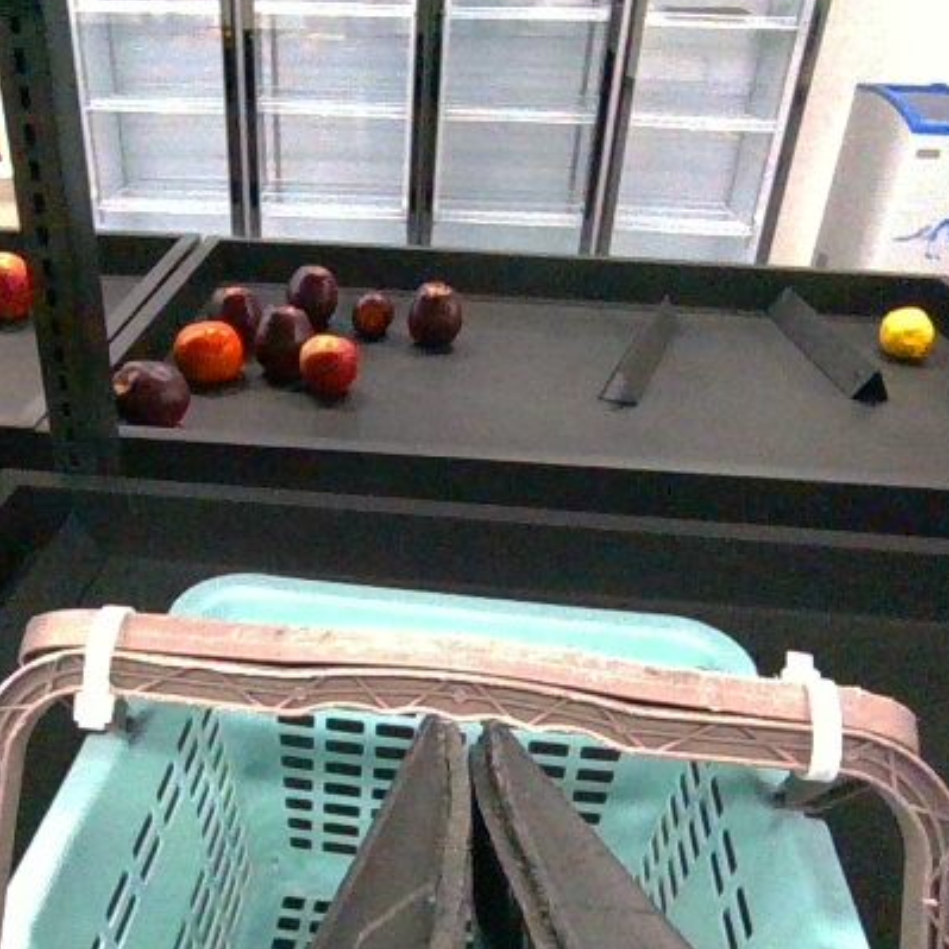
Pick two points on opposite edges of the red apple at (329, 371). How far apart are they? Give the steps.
Physical size: about 7.4 cm
Edge pixels: (329, 336), (329, 396)
Size in pixels = 396 - 336 = 60 px
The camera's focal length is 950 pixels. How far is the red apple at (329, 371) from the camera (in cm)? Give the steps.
Distance from the camera = focal length * physical size / size in pixels = 950 * 7.4 / 60 = 117.2 cm
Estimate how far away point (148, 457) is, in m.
0.93
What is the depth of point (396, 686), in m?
0.27
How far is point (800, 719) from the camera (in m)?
0.26
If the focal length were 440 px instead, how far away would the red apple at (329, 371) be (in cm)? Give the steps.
Distance from the camera = focal length * physical size / size in pixels = 440 * 7.4 / 60 = 54.3 cm
